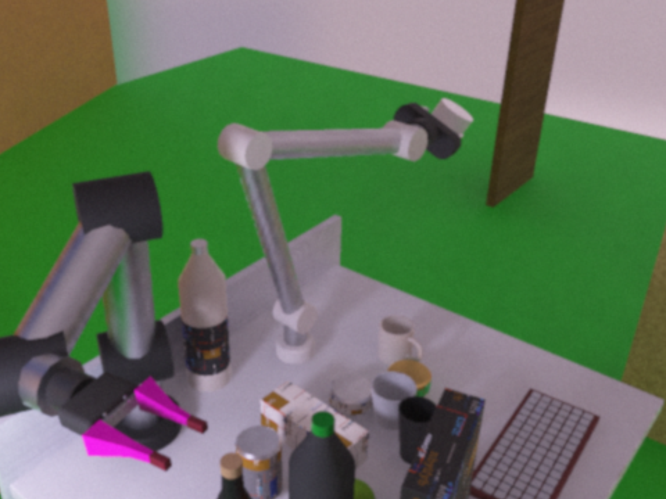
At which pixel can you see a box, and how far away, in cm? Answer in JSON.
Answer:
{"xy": [439, 488], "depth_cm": 88.8}

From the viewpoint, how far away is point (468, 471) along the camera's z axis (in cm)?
102.9

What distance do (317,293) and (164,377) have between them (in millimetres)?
568

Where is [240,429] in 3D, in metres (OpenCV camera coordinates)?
(-0.170, 0.331, 1.324)

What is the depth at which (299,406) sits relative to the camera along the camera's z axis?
1285mm

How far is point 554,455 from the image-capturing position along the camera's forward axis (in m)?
1.28

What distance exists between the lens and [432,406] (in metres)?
1.25

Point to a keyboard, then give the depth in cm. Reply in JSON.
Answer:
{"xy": [533, 458], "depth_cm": 127.3}

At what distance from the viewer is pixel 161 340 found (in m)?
1.20

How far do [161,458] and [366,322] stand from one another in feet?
2.88

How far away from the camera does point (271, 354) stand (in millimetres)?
1515

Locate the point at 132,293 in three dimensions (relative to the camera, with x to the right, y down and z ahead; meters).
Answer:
(-0.310, 0.069, 1.097)

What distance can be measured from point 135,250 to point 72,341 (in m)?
0.17

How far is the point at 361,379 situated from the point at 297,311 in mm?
180

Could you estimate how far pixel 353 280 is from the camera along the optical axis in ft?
5.81

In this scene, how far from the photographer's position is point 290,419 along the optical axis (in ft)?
4.12

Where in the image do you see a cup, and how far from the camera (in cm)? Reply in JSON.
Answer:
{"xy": [412, 430], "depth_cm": 121.9}
